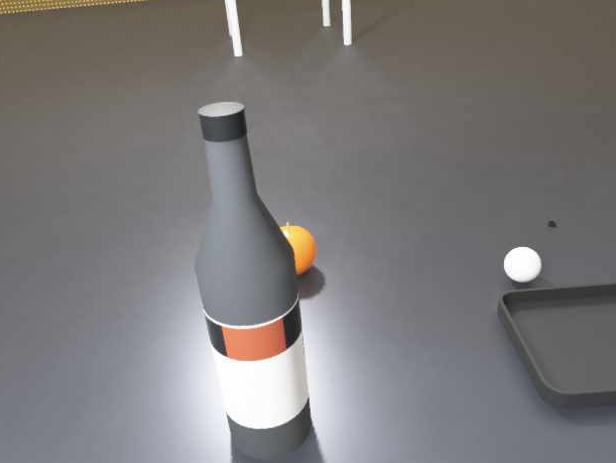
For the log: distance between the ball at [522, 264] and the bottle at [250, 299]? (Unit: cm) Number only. 39.1
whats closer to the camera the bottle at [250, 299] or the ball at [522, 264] bottle
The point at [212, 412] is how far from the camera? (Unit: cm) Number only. 53.2
